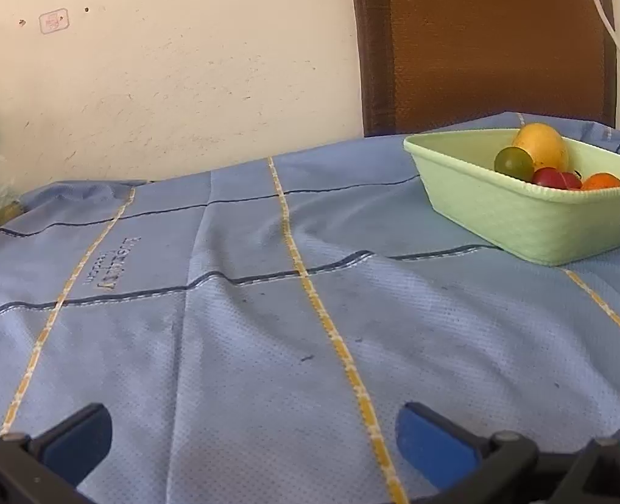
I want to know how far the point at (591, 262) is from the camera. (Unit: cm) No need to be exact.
25 cm
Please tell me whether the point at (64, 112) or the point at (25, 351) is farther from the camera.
the point at (64, 112)
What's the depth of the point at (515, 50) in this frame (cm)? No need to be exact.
46 cm
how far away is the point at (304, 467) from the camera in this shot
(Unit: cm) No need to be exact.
14 cm
